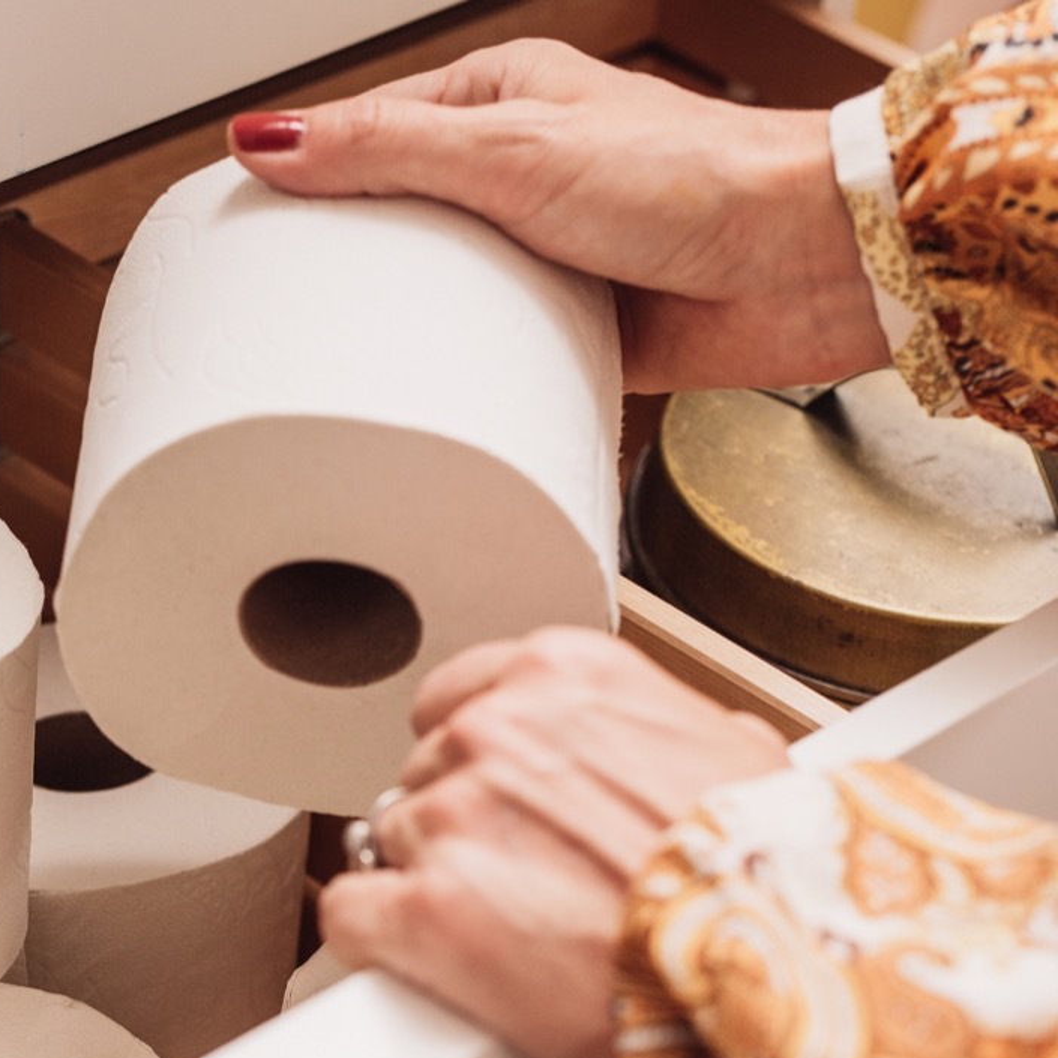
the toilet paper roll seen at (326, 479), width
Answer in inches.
4.4 in, roughly.

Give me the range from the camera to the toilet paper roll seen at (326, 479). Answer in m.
I'd say 0.585 m.

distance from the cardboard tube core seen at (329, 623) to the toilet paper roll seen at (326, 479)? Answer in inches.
Close to 2.5 in.

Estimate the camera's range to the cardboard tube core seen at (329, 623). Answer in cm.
Looks like 64.3 cm.

